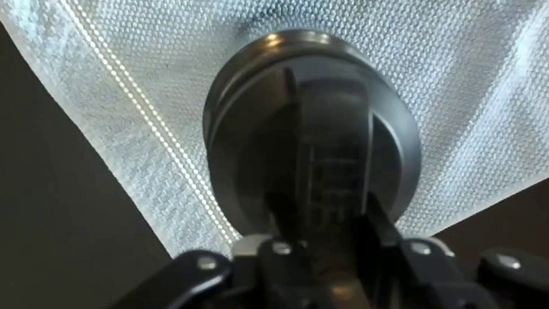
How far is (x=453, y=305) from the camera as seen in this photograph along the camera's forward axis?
10.0 centimetres

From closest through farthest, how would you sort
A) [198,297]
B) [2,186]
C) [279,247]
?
[198,297] → [279,247] → [2,186]

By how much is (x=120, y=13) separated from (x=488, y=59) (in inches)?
11.34

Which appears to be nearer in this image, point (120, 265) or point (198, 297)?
point (198, 297)

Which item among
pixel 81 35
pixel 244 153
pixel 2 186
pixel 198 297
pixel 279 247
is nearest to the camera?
pixel 198 297

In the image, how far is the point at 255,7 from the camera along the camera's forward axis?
0.411m

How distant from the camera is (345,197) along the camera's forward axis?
0.514 feet

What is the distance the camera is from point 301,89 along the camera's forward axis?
0.518ft

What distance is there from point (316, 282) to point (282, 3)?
1.091 ft

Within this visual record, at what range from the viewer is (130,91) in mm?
431

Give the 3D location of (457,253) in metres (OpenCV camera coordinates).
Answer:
(0.163, 0.089, 0.483)

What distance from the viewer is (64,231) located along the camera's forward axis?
476 mm

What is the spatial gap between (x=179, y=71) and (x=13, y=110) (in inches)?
5.97

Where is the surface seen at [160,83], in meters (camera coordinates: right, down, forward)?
(-0.094, -0.058, 0.429)

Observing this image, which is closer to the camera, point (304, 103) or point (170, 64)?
point (304, 103)

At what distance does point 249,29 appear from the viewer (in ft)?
1.362

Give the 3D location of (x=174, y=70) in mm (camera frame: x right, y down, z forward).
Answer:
(-82, -68, 426)

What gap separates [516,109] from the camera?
0.439 meters

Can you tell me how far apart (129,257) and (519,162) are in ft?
1.150

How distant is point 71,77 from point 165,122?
0.283 ft

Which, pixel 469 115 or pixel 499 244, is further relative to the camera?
pixel 499 244

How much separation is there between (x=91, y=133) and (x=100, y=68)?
0.058 meters

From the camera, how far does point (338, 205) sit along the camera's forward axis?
0.157m
